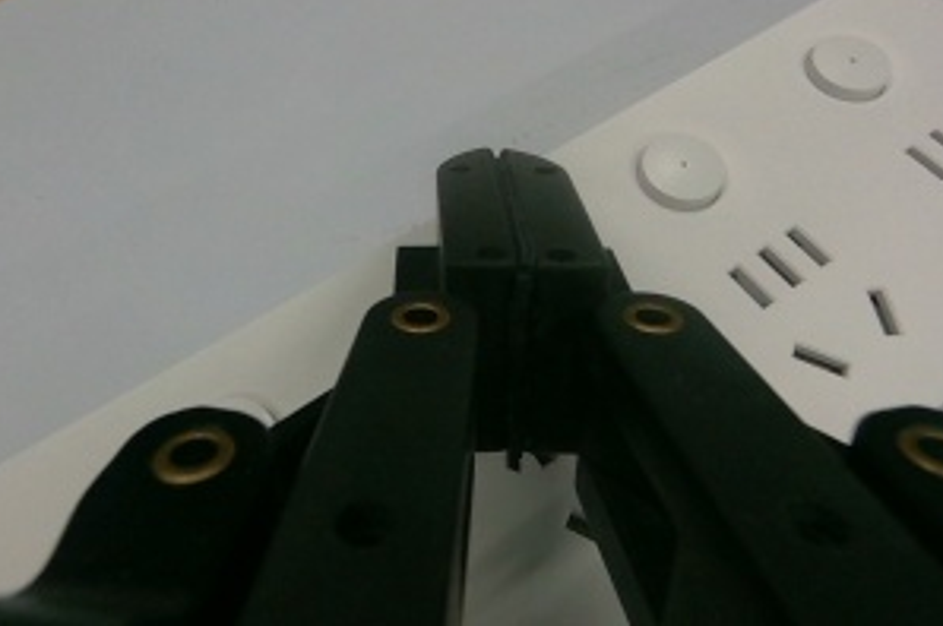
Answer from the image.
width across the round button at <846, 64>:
0.6 inches
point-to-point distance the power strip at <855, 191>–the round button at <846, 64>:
1.1 inches
